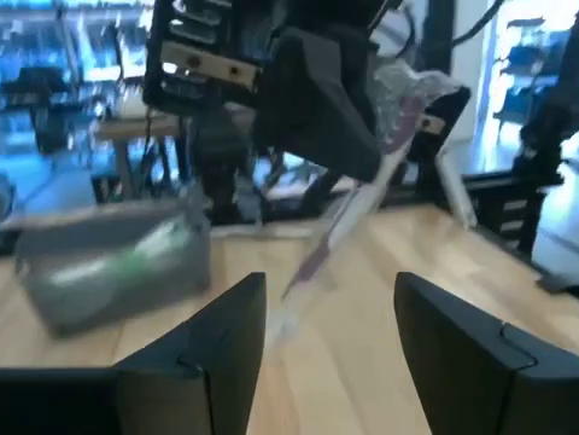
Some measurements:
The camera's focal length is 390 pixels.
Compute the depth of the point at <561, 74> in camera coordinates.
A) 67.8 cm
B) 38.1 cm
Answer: A
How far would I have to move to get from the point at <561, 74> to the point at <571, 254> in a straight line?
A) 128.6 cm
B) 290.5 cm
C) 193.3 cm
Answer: C
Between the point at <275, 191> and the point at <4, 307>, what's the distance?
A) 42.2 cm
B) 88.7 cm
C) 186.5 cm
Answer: A
